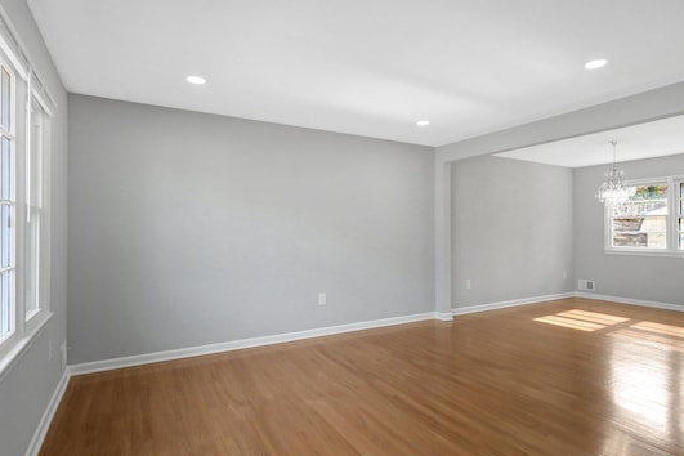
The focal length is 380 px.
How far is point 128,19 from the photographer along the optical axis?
2363mm

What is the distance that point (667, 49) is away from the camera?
2463 millimetres

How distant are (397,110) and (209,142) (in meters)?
1.95

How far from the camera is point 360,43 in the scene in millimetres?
2552

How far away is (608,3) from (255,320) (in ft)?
12.9

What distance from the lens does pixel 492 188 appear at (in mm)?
6111

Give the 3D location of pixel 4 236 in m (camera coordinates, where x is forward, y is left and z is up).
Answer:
(2.05, 1.69, -0.04)

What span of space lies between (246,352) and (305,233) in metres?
1.43

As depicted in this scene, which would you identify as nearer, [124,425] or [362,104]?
[124,425]

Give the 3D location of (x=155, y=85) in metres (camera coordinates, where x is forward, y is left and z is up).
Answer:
(3.35, 1.55, 1.19)

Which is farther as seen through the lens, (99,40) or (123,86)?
(123,86)

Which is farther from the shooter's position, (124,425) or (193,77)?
(193,77)

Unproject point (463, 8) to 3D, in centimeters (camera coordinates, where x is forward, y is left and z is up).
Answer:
(211, -68, 122)

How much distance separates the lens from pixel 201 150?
4008 mm

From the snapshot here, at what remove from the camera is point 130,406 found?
284 centimetres

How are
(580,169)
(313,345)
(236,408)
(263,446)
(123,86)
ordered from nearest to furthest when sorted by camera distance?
(263,446) < (236,408) < (123,86) < (313,345) < (580,169)

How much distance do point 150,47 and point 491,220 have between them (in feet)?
17.0

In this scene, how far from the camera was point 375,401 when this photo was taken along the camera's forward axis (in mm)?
2812

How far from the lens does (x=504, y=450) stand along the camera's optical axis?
2123 mm

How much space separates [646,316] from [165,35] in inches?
267

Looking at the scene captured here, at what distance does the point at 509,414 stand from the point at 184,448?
2.08 meters

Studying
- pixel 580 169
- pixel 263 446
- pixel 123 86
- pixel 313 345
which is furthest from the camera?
pixel 580 169

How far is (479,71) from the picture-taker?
2920 millimetres
